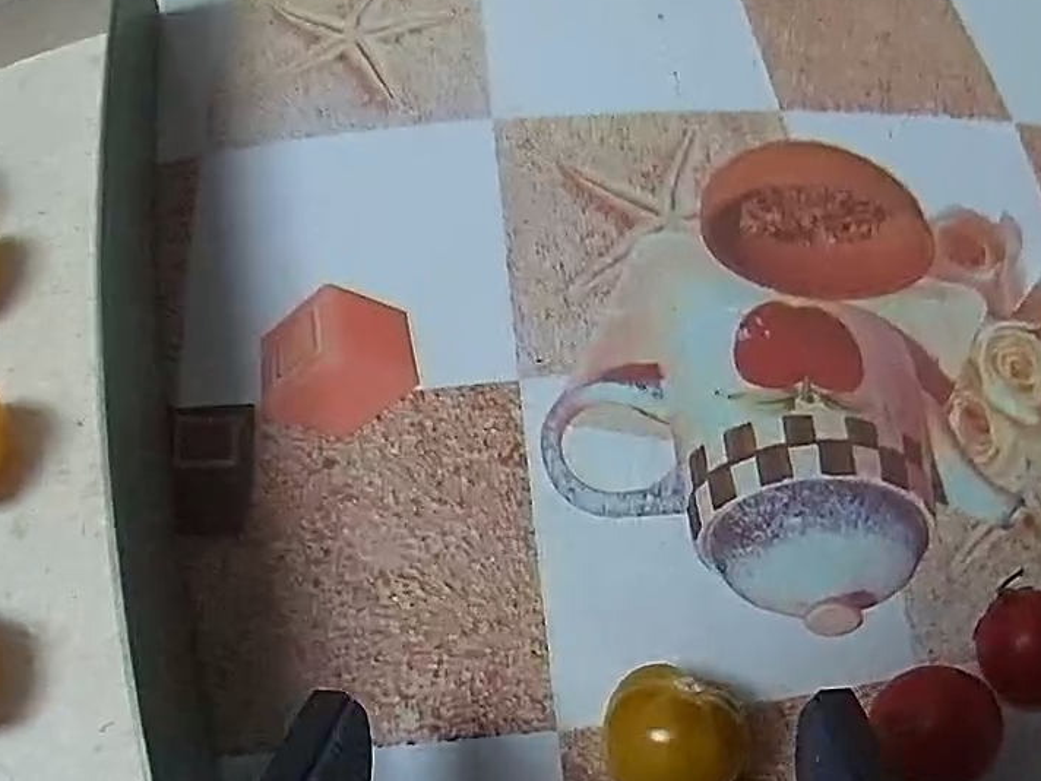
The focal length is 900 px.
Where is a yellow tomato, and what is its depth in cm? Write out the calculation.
Pixel: (679, 739)
Opposite edges: (603, 717), (747, 770)
Apparent size = sqrt((747 - 603)^2 + (770 - 717)^2) = 153 px
Real size ≈ 2.4 cm
Depth = focal length * real size / apparent size = 900 * 2.4 / 153 = 14.1 cm
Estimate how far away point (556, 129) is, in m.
0.188
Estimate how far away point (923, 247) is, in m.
0.186
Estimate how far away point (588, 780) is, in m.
0.145
